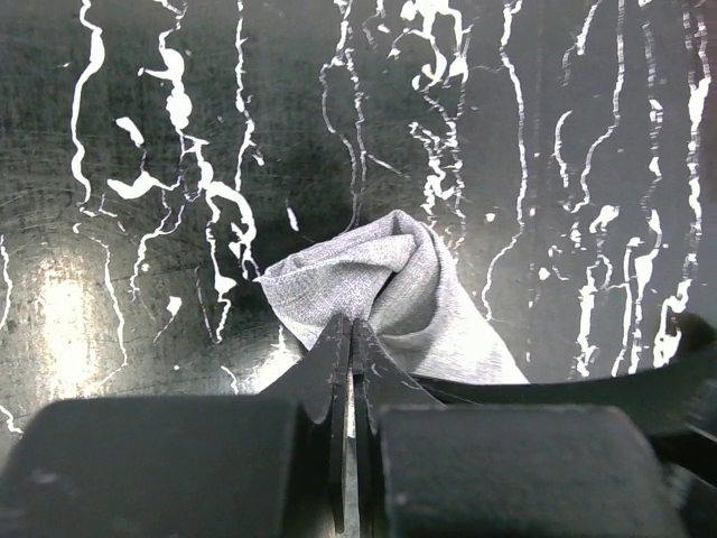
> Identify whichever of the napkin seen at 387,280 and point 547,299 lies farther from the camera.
Point 547,299
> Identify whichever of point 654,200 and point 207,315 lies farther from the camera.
Point 654,200
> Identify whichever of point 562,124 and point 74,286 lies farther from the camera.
Point 562,124
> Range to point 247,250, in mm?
182 mm
